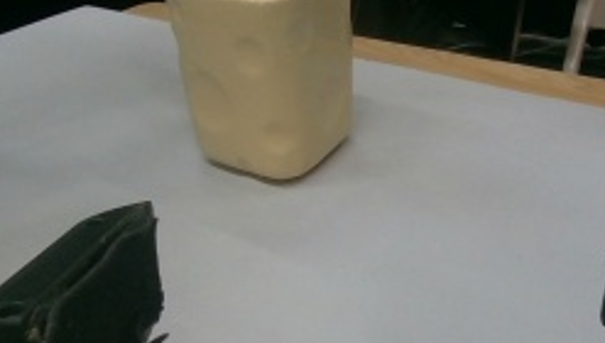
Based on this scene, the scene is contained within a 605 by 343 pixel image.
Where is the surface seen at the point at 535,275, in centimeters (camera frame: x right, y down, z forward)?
(11.0, 4.9, 24.4)

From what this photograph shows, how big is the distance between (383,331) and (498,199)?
116mm

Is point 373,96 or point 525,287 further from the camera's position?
point 373,96

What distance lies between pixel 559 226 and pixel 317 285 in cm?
13.2

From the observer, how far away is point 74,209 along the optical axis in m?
0.319

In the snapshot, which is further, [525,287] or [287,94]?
[287,94]

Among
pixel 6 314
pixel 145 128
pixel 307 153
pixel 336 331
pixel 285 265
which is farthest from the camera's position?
pixel 145 128

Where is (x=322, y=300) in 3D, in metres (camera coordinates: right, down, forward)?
(0.009, 0.059, 0.243)

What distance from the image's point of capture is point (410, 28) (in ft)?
6.200

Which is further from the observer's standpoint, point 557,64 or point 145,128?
point 557,64

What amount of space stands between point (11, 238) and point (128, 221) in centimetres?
25.6

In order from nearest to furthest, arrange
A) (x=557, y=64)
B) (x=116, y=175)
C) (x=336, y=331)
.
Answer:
(x=336, y=331) → (x=116, y=175) → (x=557, y=64)

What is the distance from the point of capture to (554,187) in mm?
300

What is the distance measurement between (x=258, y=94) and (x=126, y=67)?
26.0 cm

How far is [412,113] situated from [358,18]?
129.3cm

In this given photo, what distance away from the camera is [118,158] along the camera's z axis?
366 millimetres

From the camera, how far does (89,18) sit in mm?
635

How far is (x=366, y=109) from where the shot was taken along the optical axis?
1.307ft

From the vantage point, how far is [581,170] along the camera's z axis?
0.312 meters

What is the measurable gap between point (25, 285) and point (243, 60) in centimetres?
22.4

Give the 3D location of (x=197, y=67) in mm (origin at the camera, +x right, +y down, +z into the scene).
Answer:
(-58, -57, 301)

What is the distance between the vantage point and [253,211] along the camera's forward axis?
11.96 inches

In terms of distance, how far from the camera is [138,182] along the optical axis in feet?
1.107
